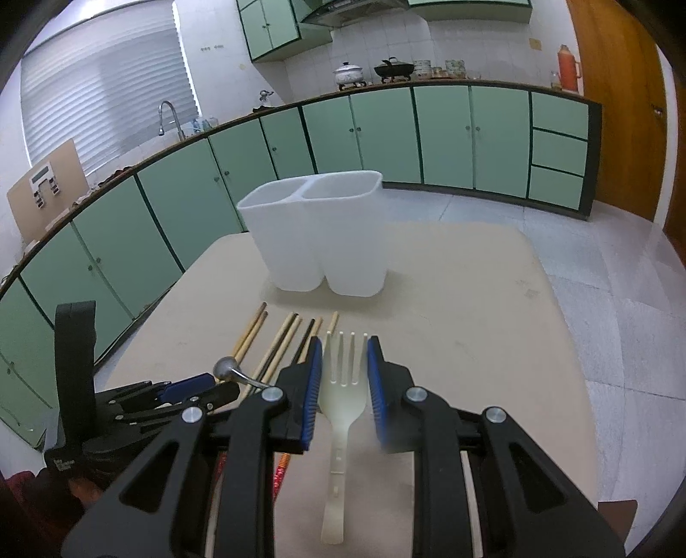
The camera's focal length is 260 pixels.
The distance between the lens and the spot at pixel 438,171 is 62.0 inches.
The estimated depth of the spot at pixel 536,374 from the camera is 6.8 inches.
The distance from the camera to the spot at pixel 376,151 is 67.9 inches.
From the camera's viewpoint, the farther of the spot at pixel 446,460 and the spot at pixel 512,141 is the spot at pixel 512,141.
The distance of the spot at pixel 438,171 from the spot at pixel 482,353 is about 65.4 inches.
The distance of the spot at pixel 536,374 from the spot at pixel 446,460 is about 7.5 inches.
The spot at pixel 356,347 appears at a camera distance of 5.1 inches.
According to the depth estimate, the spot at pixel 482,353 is 8.1 inches from the camera.
